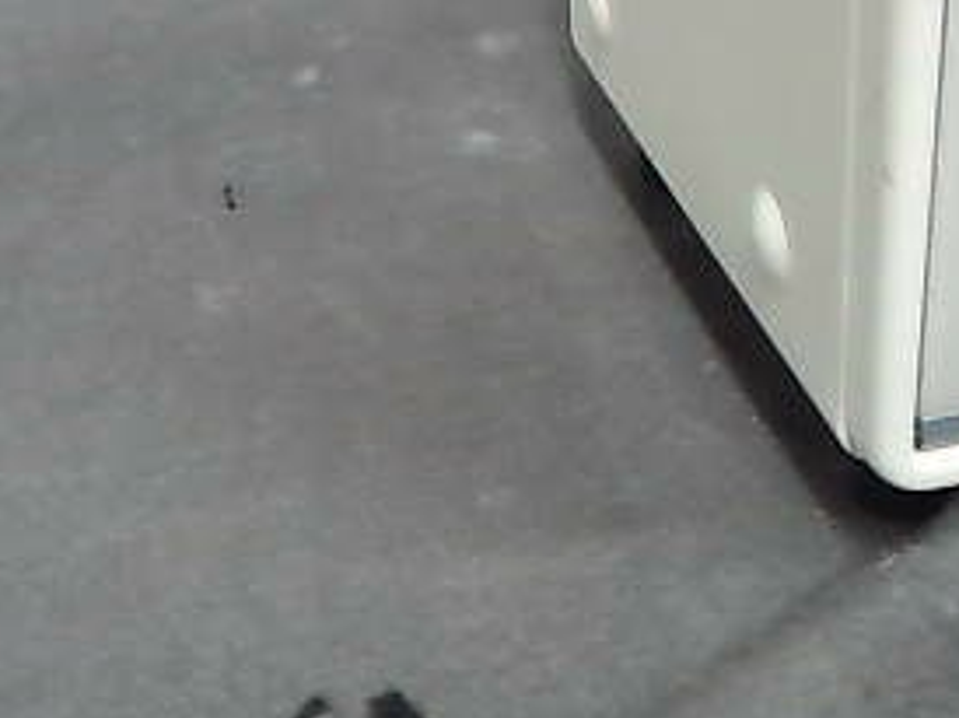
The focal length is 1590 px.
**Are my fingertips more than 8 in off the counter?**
Nope

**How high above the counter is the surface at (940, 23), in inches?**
Around 4.4 in

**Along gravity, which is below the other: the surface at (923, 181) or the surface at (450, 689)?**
The surface at (450, 689)

